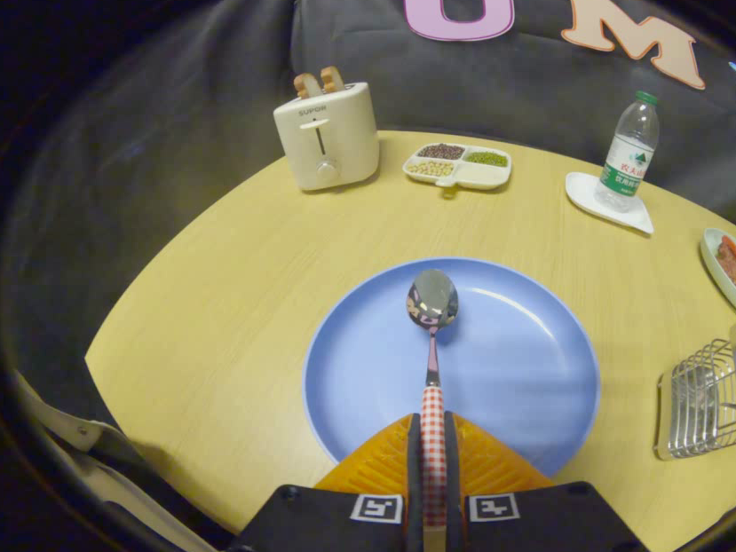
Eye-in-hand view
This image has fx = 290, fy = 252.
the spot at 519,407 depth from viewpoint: 162 millimeters.
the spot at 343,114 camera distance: 327 millimeters.
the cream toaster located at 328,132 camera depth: 347 millimeters.
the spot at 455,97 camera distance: 527 millimeters.
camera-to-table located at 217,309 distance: 312 millimeters.
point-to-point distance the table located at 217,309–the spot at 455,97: 659 millimeters.
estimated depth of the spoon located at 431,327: 197 millimeters.
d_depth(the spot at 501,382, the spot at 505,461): 102 millimeters.
